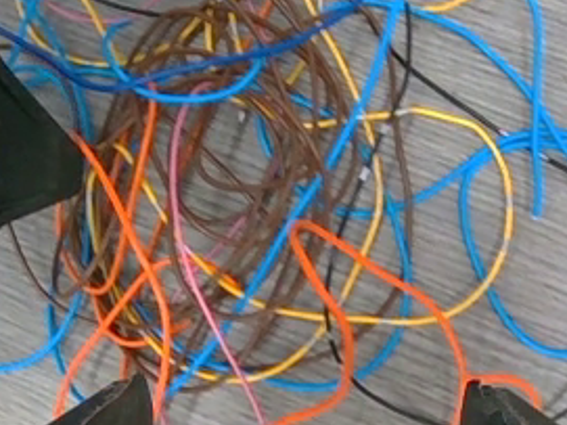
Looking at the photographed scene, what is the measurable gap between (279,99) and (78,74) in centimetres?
6.7

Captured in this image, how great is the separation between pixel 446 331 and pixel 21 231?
5.50 inches

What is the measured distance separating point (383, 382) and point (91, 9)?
15.1 centimetres

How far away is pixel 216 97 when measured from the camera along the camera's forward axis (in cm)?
24.1

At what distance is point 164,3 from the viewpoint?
0.27m

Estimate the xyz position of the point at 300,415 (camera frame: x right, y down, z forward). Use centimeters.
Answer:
(0.5, 6.2, 24.4)

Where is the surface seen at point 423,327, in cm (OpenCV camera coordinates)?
(4.2, 3.5, 24.3)

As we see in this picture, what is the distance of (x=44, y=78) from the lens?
0.28 m

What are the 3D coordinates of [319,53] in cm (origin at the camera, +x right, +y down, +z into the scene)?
(1.1, -4.8, 25.8)

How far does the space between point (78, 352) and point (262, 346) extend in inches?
2.36

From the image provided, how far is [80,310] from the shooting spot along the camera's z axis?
0.26 metres

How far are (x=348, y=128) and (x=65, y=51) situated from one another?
9.7 centimetres

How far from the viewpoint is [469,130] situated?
249mm

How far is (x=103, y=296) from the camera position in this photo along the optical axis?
25.7cm

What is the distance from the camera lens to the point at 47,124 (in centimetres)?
20.3

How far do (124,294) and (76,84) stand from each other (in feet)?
0.23

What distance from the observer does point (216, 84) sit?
0.856 feet

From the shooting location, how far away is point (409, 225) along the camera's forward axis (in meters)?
0.25
